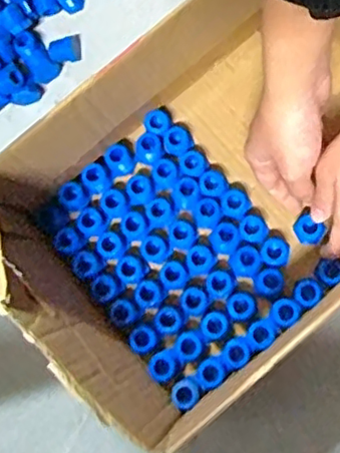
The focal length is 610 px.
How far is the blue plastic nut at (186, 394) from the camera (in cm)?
45.8
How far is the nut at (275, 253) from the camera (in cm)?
48.7
